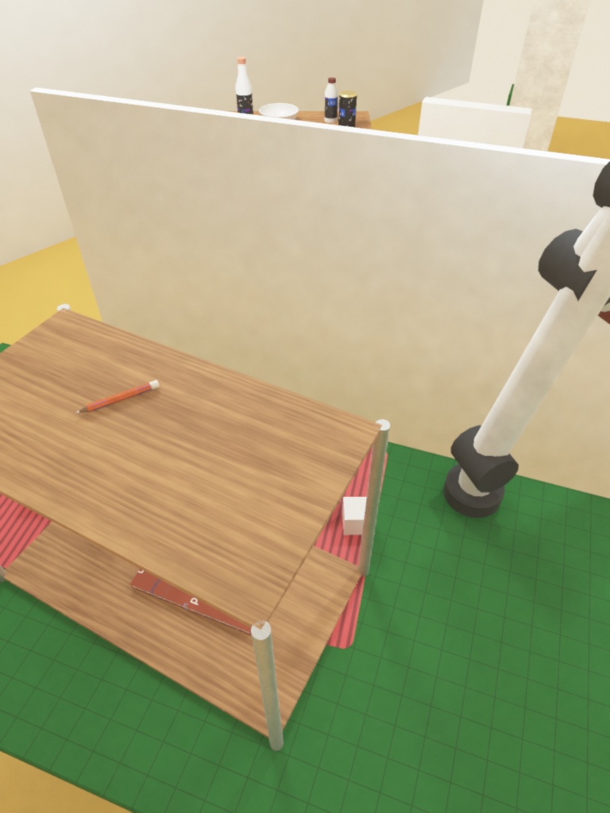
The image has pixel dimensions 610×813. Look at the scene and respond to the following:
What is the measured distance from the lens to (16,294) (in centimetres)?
276.3

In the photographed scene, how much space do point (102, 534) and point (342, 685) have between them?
1.304ft

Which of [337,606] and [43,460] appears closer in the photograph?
[43,460]

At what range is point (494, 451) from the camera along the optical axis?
843 mm

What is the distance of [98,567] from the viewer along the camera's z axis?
85.9 cm

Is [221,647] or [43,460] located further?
[221,647]

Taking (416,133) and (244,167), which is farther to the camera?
(416,133)

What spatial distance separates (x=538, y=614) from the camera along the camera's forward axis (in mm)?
814

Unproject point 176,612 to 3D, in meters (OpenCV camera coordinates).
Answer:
(-0.179, 0.288, 0.809)

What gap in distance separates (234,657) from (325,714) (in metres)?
0.14

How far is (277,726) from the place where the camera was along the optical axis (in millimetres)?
634

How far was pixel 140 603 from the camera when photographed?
2.686 feet

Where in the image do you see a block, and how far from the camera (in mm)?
(353, 515), 880 mm

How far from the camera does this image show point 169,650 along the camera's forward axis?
2.534 feet

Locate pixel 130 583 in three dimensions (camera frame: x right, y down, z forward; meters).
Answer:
(-0.250, 0.254, 0.830)

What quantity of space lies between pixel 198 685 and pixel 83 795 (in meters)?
0.89

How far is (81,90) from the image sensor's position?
9.150 ft

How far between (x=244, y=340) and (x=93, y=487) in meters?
0.91
